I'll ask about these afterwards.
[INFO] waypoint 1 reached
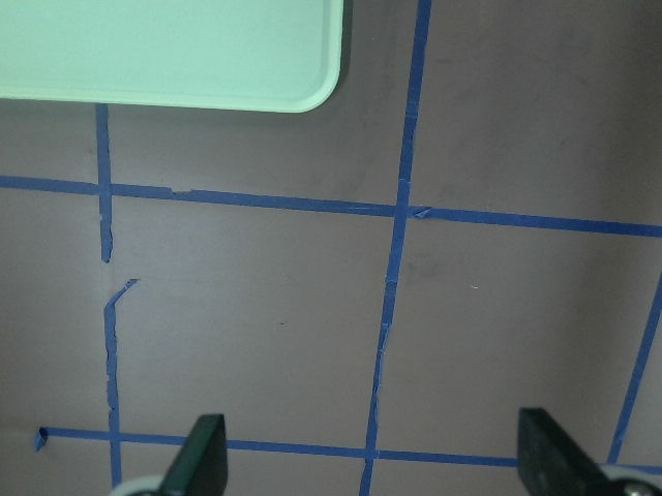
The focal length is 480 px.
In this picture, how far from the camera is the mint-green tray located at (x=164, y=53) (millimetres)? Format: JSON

{"value_mm": 362}

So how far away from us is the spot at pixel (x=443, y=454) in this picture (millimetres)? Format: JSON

{"value_mm": 464}

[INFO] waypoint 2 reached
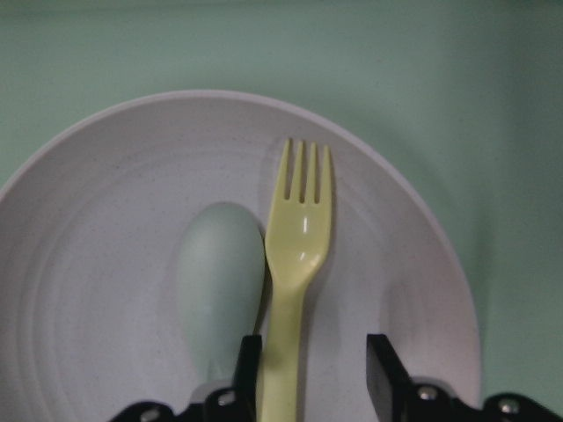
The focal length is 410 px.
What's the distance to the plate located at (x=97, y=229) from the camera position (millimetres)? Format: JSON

{"value_mm": 171}

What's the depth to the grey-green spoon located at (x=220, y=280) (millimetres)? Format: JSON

{"value_mm": 162}

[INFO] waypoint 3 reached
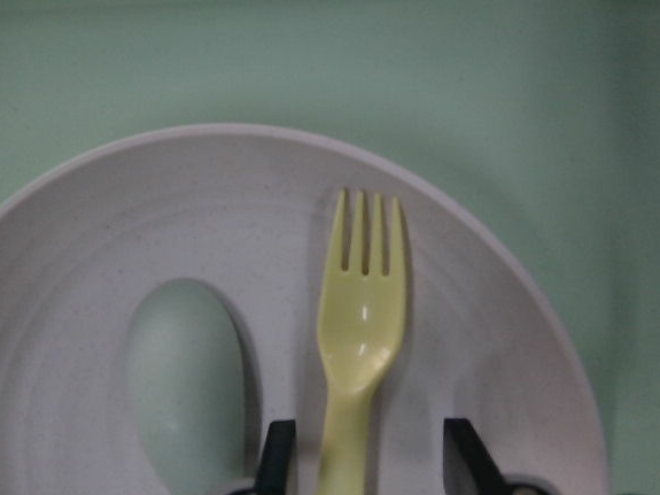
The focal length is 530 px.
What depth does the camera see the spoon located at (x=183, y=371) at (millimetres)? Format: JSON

{"value_mm": 155}

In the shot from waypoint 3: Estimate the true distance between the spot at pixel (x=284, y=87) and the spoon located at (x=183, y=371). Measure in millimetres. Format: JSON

{"value_mm": 91}

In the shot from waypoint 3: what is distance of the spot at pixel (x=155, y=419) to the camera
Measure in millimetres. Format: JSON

{"value_mm": 154}

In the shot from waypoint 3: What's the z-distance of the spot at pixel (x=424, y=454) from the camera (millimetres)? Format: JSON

{"value_mm": 159}

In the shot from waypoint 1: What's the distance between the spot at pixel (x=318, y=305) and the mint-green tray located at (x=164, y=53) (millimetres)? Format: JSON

{"value_mm": 235}

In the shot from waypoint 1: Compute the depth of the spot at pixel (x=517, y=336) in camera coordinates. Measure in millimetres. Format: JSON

{"value_mm": 430}

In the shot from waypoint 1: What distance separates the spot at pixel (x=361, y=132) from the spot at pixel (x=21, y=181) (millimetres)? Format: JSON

{"value_mm": 278}

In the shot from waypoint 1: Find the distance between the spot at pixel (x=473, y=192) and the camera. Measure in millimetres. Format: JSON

{"value_mm": 395}

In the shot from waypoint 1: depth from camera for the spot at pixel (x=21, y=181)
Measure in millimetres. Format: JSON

{"value_mm": 388}

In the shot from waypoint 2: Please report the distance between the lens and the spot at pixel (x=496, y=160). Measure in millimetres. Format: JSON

{"value_mm": 165}

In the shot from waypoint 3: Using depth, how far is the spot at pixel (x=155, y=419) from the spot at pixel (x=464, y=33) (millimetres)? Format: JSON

{"value_mm": 147}

